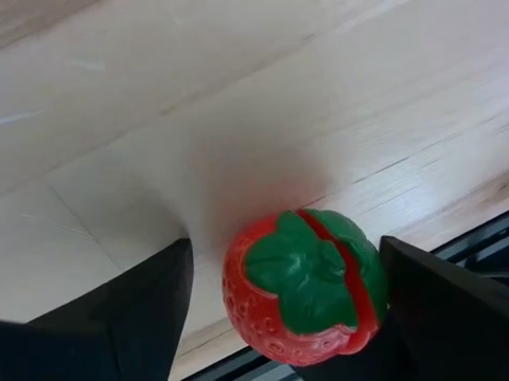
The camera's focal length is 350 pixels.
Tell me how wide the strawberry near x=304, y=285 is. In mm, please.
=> 43 mm
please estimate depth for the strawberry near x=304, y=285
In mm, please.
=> 86 mm
